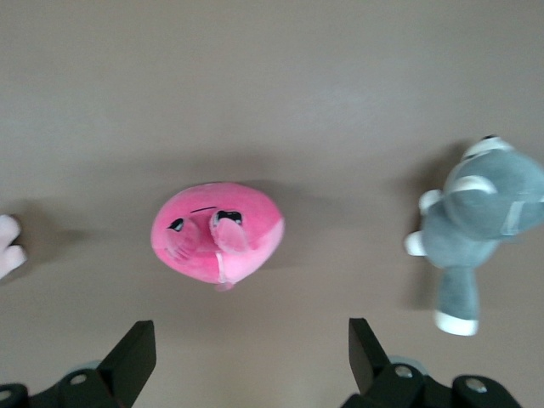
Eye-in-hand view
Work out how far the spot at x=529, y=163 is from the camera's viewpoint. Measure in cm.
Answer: 38.7 cm.
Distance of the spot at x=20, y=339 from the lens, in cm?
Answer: 63.1 cm.
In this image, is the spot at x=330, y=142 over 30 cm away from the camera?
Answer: Yes.
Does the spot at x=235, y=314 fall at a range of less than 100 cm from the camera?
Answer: Yes.
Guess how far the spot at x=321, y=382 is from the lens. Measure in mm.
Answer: 624 mm.
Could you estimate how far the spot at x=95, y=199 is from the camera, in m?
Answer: 0.561 m.
